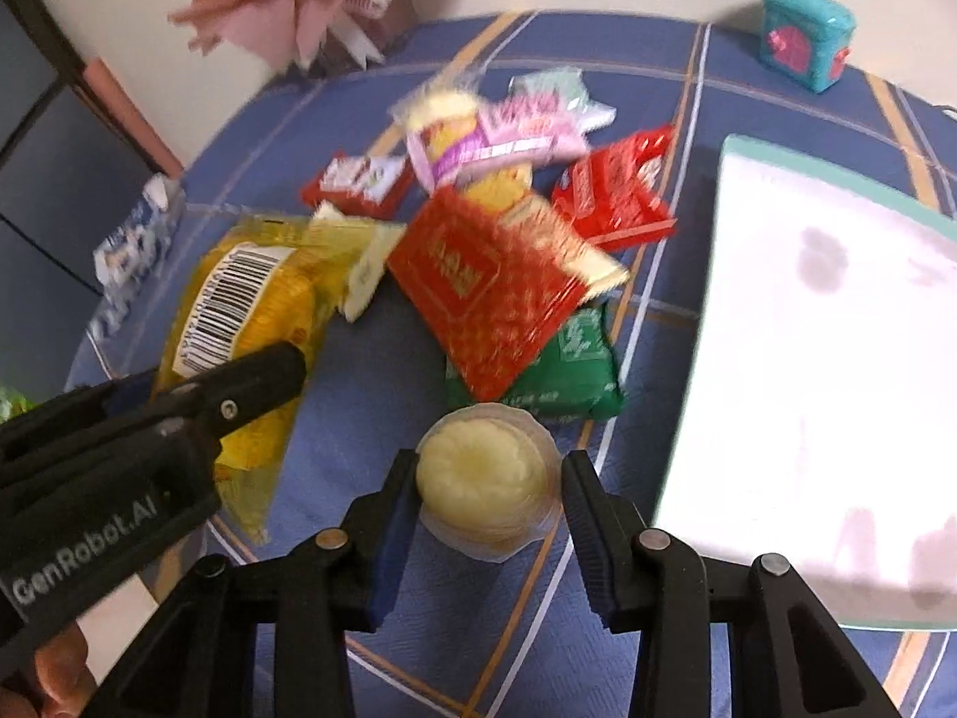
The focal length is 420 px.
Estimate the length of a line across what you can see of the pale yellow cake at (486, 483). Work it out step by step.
Real span ≈ 3.8 cm
Endpoints: (416, 483), (560, 483)
Span in pixels = 560 - 416 = 144 px
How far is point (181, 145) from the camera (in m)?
0.887
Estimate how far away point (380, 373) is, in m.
0.212
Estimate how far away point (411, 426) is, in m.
0.195
